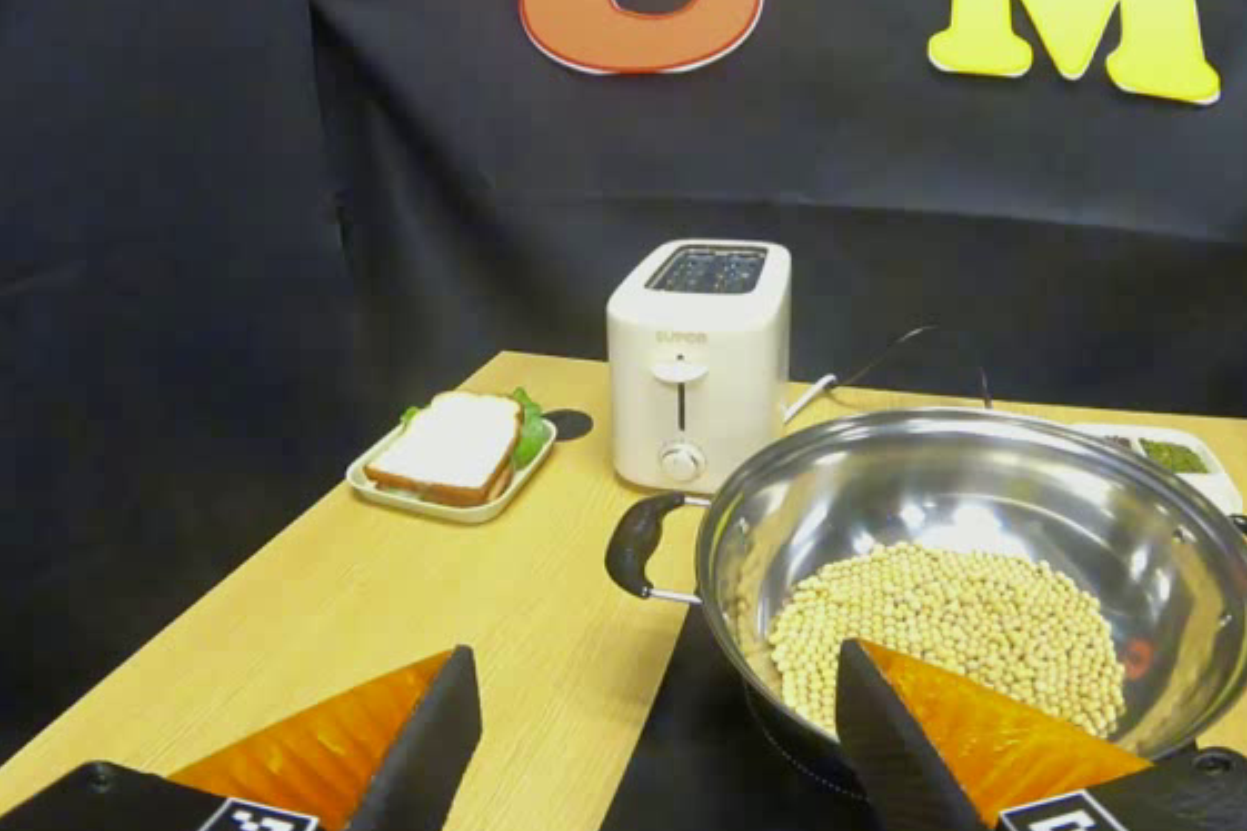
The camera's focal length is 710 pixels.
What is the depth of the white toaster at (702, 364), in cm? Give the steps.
True size: about 12.4 cm
Opposite edges: (611, 362), (788, 366)
Size in pixels = sqrt((788 - 611)^2 + (366 - 362)^2) = 177 px
Distance from the camera = focal length * true size / size in pixels = 710 * 12.4 / 177 = 49.7 cm
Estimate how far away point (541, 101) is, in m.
0.734
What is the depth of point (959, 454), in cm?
37.9
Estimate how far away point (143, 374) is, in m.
0.656
